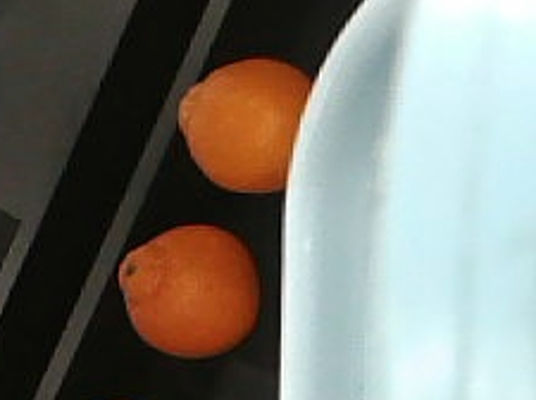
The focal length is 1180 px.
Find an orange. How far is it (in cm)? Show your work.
Location: (189, 279)
Opposite edges: (127, 310), (256, 275)
Span in the image = sqrt((256 - 127)**2 + (310 - 275)**2) = 134 px
Real span ~ 8.9 cm
Depth = focal length * real span / span in the image = 1180 * 8.9 / 134 = 78.4 cm
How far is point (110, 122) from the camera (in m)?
0.906
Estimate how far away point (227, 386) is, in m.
0.846
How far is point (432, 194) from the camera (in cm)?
7.4
